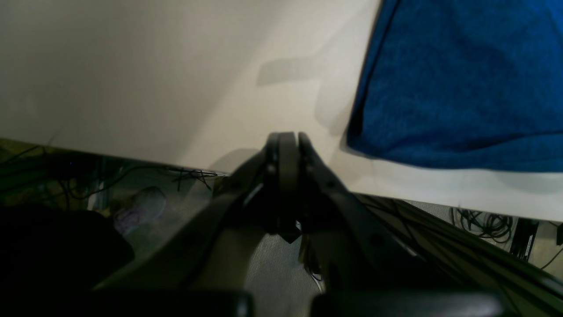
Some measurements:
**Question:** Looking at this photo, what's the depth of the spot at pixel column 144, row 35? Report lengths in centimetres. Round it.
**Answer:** 13 centimetres.

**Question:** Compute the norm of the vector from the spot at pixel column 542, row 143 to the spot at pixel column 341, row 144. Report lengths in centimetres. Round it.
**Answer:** Roughly 15 centimetres.

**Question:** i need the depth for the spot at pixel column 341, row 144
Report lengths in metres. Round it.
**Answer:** 0.15 metres.

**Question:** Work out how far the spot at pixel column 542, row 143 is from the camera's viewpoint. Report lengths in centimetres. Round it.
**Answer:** I'd say 17 centimetres.

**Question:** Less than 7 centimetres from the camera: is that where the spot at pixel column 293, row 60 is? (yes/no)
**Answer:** no

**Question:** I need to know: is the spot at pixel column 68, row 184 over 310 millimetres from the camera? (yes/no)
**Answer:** yes

